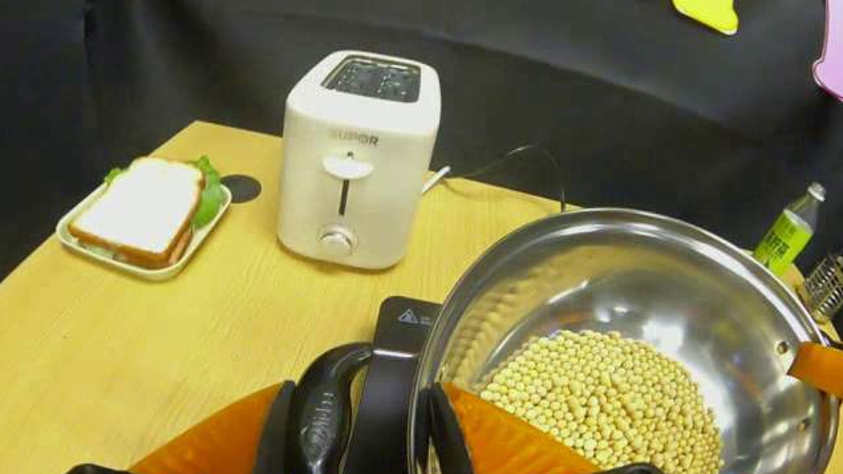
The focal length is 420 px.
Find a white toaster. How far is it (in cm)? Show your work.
Location: (364, 100)
Edges: (285, 145), (427, 172)
Span in the image = √((427 − 285)² + (172 − 145)²) = 145 px
Real span ≈ 11.0 cm
Distance = focal length × real span ÷ span in the image = 420 × 11.0 ÷ 145 = 31.9 cm
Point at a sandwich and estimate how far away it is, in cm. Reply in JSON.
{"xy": [134, 223], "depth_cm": 31.8}
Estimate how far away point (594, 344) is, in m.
0.214
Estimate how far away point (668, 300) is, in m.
0.222
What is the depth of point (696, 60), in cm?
50.8
